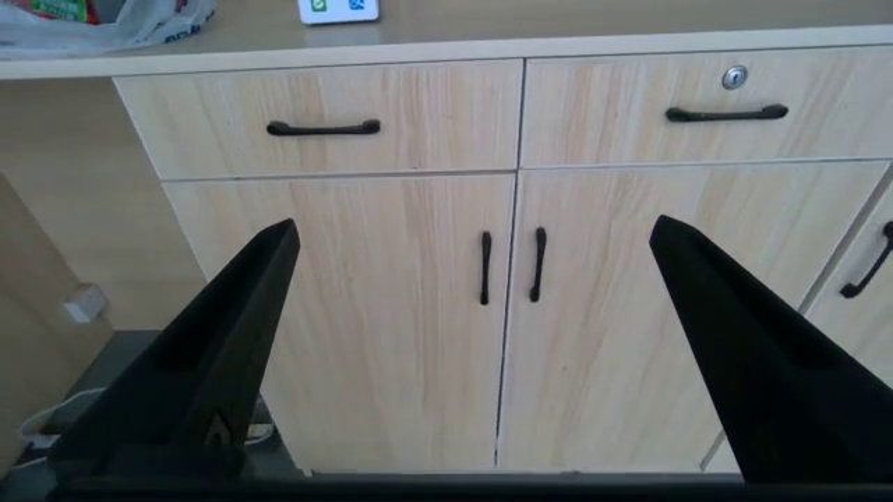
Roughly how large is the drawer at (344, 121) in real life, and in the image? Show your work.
Real size ≈ 42.0 cm
Opposite edges: (139, 130), (518, 114)
Apparent size = √((518 − 139)² + (130 − 114)²) = 379 px
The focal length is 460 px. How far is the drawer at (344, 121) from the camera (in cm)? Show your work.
Distance = focal length × real size / apparent size = 460 × 42.0 / 379 = 51.0 cm
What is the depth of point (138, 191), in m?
1.081
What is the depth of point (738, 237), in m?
0.592
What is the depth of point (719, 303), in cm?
9.4
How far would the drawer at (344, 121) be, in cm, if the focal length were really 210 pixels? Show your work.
Distance = focal length × real size / apparent size = 210 × 42.0 / 379 = 23.3 cm
